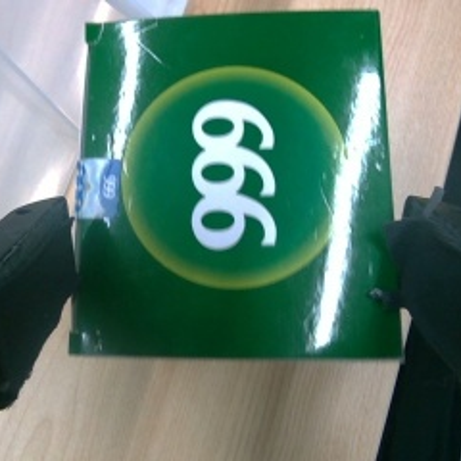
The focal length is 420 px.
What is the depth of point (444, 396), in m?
0.207
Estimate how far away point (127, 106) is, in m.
0.116
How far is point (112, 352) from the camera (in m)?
0.103
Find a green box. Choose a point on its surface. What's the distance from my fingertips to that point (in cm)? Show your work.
Where the fingertips would meet: at (243, 254), depth: about 11.2 cm
Green box: at (235, 208), depth: about 10.6 cm
Ahead = object depth - fingertip depth = 10.6 - 11.2 = -0.6 cm
Right of the fingertips: about -0.3 cm
Down from the fingertips: about -1.2 cm
Distance = sqrt(ahead^2 + right^2 + down^2) = sqrt((-0.6)^2 + (-0.3)^2 + (-1.2)^2) = 1.4 cm
